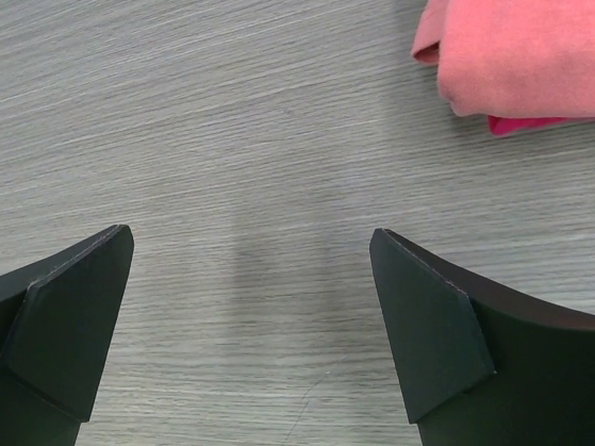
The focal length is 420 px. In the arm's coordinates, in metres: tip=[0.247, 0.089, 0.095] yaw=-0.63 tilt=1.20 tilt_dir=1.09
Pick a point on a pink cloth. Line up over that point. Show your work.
Pink cloth: at (506, 30)
Going straight down, the gripper lands at: (306, 265)
Offset right in the image ≈ 0.090 m
Offset up in the image ≈ 0.060 m
Image right, in the arm's axes = (cos(yaw), sin(yaw)) = (cos(-0.63), sin(-0.63)) = (0.808, -0.589)
Image up, in the arm's axes = (-sin(yaw), cos(yaw)) = (0.589, 0.808)
Move = offset right * image right + offset up * image up = 0.090 * (0.808, -0.589) + 0.060 * (0.589, 0.808) = (0.108, -0.005) m
Goal = tip + move = (0.247, 0.089) + (0.108, -0.005) = (0.355, 0.084) m
Length of the move = sqrt(0.108^2 + (-0.005)^2) = 0.108 m
Lined up already (within 0.02 m)? 0.108 >= 0.02, so no
